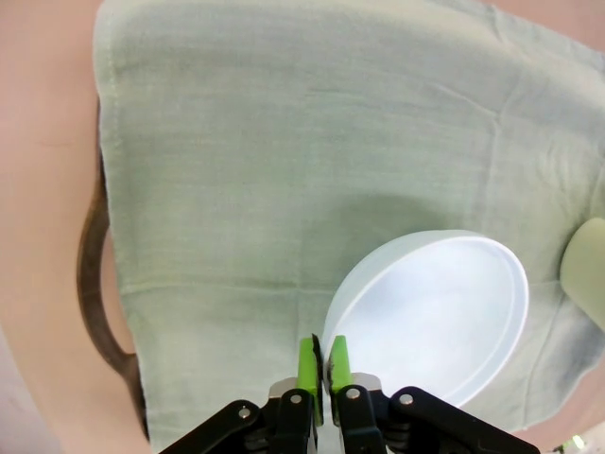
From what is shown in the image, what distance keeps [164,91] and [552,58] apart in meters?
0.265

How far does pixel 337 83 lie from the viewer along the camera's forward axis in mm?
157

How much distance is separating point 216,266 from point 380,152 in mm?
104

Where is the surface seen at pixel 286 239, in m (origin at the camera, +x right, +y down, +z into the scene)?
(-0.006, 0.003, 0.178)

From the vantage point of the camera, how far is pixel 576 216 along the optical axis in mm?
211

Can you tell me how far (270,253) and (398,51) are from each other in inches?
4.95

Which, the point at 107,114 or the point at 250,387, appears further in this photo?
the point at 250,387

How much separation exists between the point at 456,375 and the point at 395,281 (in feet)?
0.250

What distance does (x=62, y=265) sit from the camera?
157 mm

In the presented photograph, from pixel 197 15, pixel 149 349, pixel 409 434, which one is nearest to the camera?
pixel 409 434

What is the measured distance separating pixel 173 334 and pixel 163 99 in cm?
12.7

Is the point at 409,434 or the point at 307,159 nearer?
the point at 409,434

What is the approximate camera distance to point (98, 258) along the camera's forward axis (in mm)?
161

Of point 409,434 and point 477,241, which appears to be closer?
point 409,434

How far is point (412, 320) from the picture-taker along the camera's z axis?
17.3 cm

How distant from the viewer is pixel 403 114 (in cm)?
16.7

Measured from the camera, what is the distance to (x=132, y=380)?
0.628ft

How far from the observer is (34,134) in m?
0.131

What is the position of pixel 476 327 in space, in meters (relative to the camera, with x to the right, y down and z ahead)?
(0.102, 0.053, 0.173)

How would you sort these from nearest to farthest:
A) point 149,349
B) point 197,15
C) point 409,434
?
point 409,434, point 197,15, point 149,349

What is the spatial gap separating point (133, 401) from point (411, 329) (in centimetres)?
18.6

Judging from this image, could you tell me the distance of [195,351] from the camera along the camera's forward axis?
0.189m

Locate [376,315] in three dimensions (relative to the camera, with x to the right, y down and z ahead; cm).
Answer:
(4.0, 4.1, 16.7)
